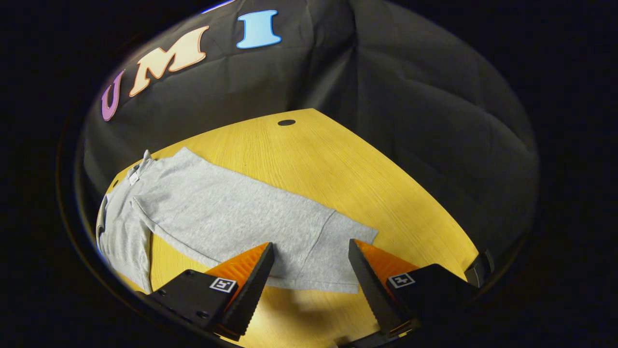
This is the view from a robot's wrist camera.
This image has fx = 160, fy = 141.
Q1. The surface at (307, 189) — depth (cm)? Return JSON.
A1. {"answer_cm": 21.8}

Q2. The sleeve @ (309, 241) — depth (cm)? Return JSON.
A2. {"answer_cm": 14.9}

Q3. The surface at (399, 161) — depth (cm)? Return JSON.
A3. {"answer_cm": 62.7}

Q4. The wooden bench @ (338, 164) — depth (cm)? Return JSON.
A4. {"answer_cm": 26.5}

